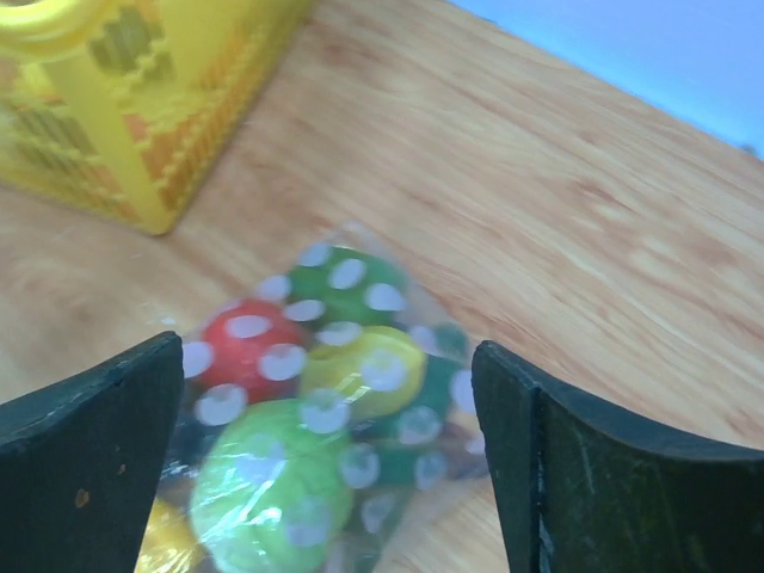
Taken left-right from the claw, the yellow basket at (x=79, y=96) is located 0.14 m to the left.
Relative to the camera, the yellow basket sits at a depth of 0.27 m.
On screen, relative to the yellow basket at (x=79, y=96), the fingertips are lower.
